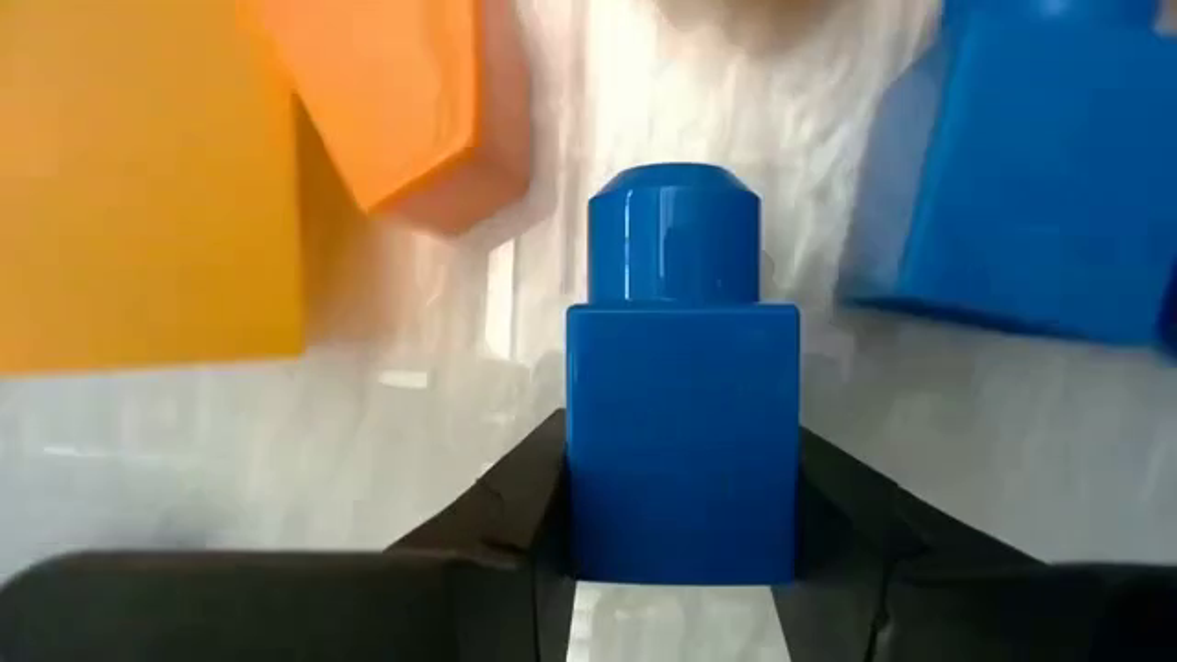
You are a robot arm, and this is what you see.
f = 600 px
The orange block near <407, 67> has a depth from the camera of 0.08 metres.
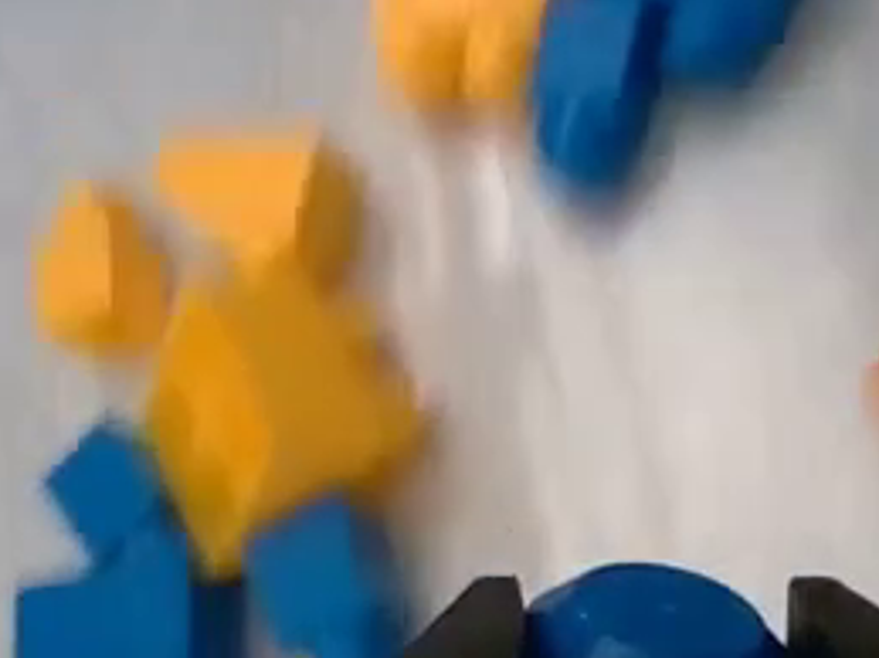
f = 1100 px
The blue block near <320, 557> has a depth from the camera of 0.31 metres.
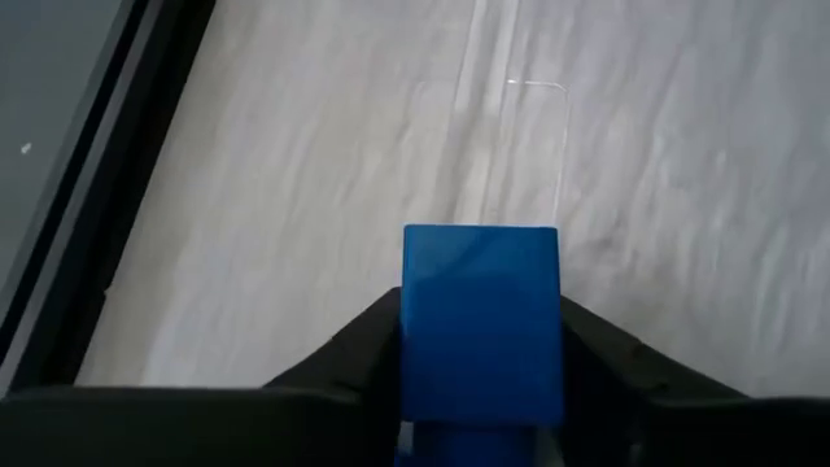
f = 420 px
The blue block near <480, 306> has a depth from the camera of 0.08 metres.
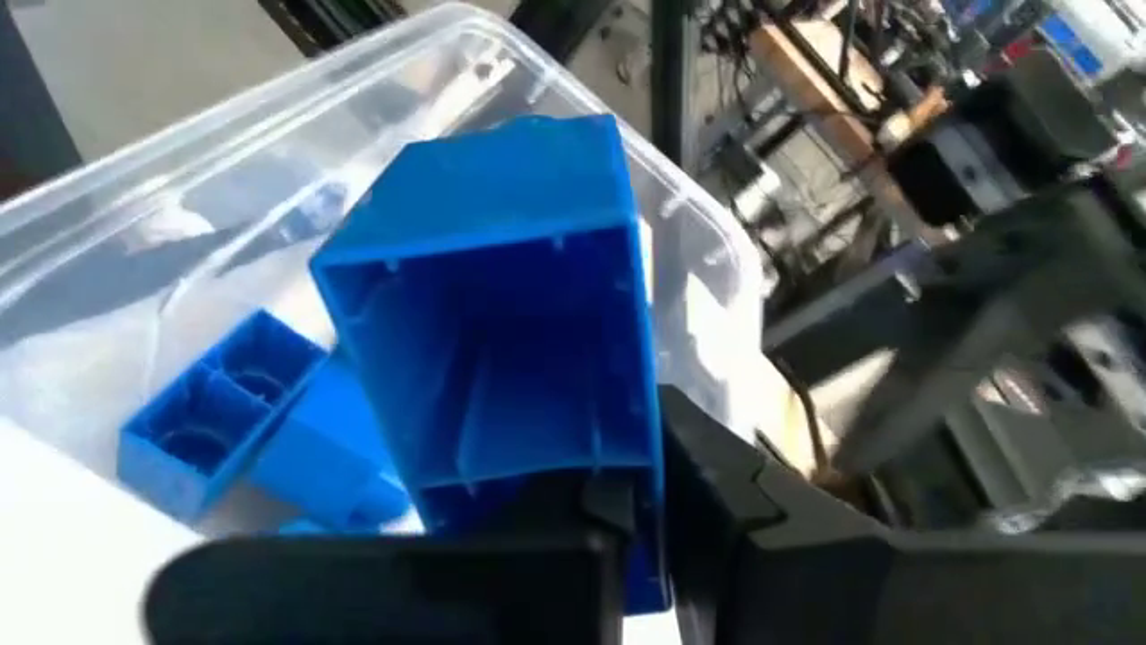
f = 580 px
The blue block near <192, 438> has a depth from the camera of 0.20 metres.
